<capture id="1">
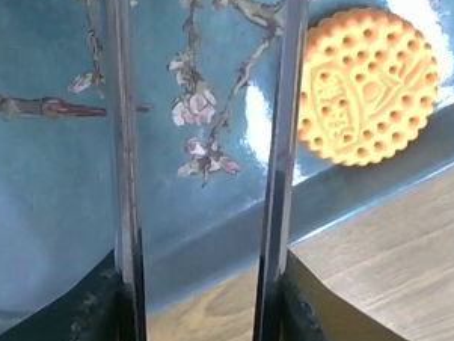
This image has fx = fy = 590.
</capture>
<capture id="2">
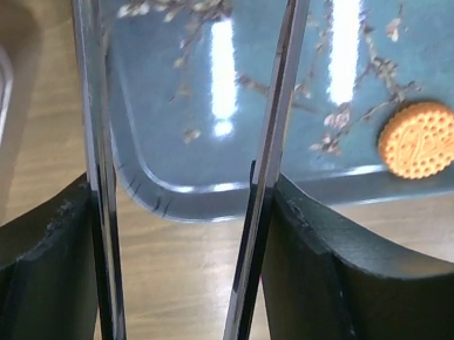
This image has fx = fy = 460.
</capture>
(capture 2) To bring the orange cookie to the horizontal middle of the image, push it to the left.
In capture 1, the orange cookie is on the right.
